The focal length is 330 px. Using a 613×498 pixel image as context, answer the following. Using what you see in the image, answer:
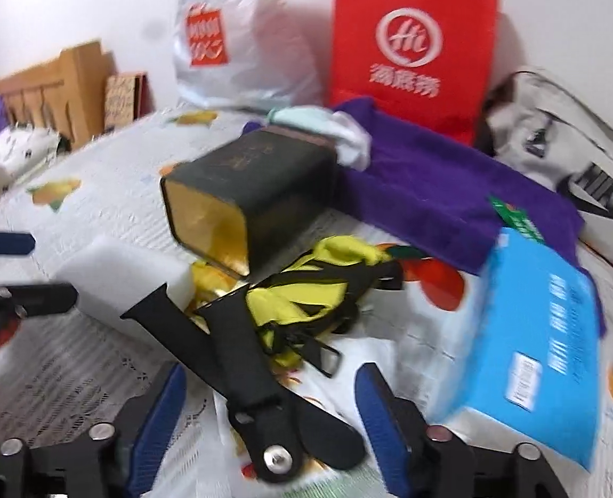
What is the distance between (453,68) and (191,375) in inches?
17.89

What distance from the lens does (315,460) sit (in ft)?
0.360

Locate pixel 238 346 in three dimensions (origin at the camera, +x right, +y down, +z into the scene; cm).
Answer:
(-3.1, 4.4, 14.1)

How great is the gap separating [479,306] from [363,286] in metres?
0.084

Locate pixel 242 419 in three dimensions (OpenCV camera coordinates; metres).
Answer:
(-0.025, 0.070, 0.121)

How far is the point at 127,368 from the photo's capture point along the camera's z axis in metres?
0.159

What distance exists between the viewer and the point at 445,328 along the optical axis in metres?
0.207

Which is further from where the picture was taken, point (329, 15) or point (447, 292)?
point (329, 15)

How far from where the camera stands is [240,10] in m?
0.353

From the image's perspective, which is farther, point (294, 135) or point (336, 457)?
point (294, 135)

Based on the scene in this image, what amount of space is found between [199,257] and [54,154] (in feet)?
3.656

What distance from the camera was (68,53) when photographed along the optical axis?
0.613 metres

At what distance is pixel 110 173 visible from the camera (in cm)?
33.0

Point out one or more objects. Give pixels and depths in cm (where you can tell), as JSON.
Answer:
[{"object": "grey Nike bag", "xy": [594, 182]}, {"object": "purple towel", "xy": [440, 187], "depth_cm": 34.8}, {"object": "foam block", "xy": [124, 278], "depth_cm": 17.2}, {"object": "red paper bag", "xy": [410, 54], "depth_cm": 37.7}, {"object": "black strap", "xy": [231, 347], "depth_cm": 14.0}, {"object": "blue tissue pack", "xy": [535, 337], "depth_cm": 13.2}]

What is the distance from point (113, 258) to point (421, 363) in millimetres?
204

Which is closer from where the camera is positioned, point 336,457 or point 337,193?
point 336,457

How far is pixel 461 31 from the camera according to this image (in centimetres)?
32.4

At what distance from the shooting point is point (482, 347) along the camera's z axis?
134 millimetres
